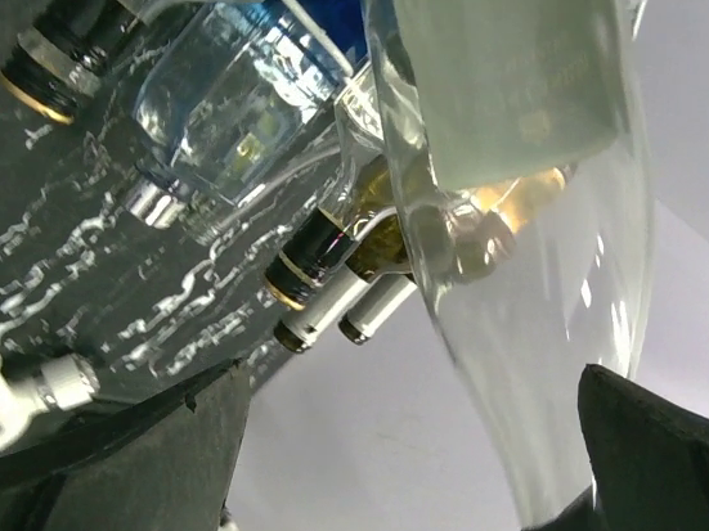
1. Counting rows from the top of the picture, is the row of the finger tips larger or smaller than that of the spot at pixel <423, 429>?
smaller
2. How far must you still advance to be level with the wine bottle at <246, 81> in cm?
18.5
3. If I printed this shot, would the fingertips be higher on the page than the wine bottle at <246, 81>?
no
